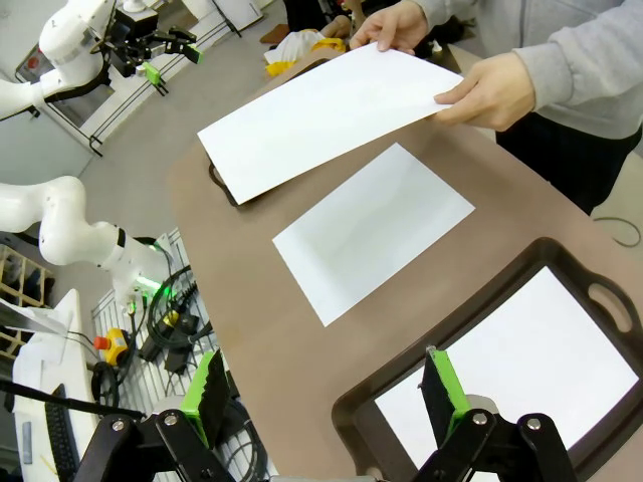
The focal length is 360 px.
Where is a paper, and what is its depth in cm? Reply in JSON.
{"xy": [369, 228], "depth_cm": 59.0}
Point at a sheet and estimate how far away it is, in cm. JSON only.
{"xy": [539, 356], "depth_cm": 38.8}
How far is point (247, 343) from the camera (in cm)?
58.9
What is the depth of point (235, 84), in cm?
282.9
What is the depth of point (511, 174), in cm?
52.0
